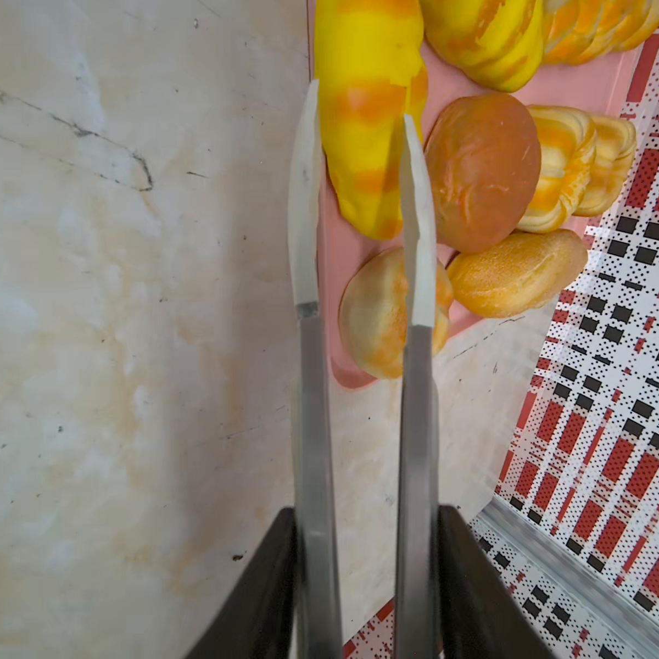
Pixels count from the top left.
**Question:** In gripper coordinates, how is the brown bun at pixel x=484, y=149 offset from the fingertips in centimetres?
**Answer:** right by 7.3cm, then up by 7.5cm, then forward by 16.7cm

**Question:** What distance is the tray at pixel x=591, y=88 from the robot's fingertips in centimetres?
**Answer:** 42.0cm

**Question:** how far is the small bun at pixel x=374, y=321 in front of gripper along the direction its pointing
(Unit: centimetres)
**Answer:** 12.6cm

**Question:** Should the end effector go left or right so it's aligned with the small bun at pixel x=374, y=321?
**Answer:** right

